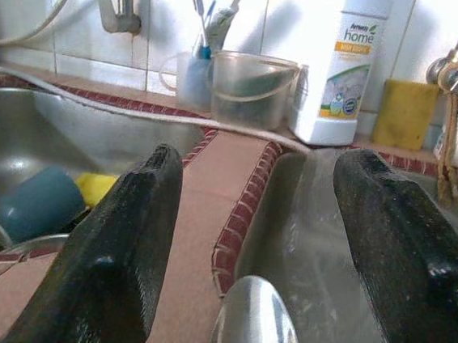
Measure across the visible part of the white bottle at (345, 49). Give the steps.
Actual size: about 6.8 cm
Opposite edges: (320, 43), (374, 58)
Size in the image = sqrt((374 - 320)^2 + (58 - 43)^2) = 56 px
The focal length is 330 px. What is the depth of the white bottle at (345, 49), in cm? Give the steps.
Depth = focal length * actual size / size in the image = 330 * 6.8 / 56 = 40.1 cm
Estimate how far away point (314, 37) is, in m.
0.403
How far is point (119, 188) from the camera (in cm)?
7.3
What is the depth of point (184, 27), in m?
0.520
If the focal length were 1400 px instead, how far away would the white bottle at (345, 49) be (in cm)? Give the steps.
Depth = focal length * actual size / size in the image = 1400 * 6.8 / 56 = 170.0 cm
